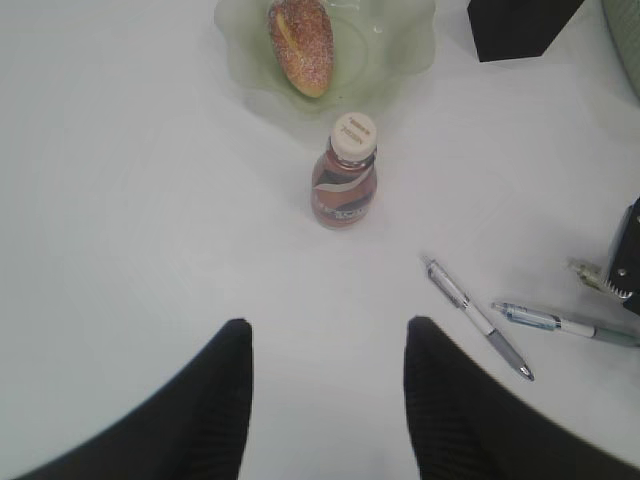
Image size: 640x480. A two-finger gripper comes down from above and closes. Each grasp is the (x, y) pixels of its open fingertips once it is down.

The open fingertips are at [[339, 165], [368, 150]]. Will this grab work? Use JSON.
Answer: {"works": false, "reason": "too_narrow"}

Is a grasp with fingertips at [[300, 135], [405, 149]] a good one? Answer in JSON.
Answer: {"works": true}

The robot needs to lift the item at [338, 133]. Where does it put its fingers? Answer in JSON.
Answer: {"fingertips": [[311, 153], [388, 170]]}

